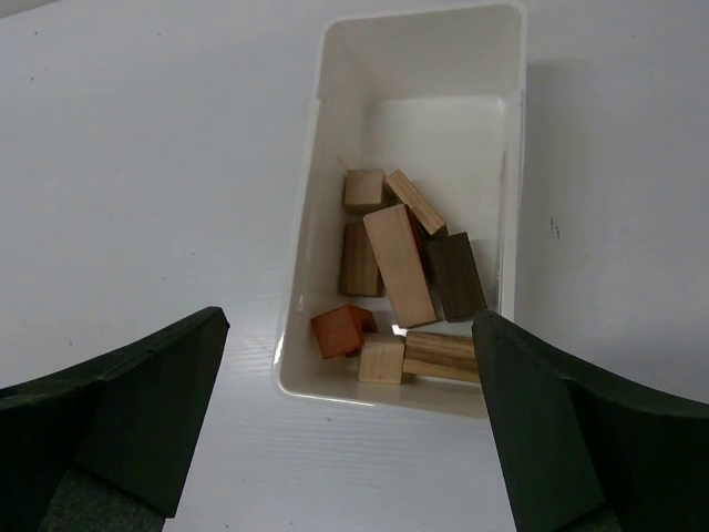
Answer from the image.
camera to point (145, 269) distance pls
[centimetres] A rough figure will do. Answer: Looks like 42 cm.
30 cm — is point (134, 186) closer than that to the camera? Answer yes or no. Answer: no
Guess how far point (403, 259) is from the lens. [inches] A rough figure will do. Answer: Around 12 in.
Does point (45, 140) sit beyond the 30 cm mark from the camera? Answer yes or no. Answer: yes
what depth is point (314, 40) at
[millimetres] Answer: The depth is 424 mm.
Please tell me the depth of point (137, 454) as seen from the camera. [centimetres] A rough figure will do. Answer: Its depth is about 9 cm.
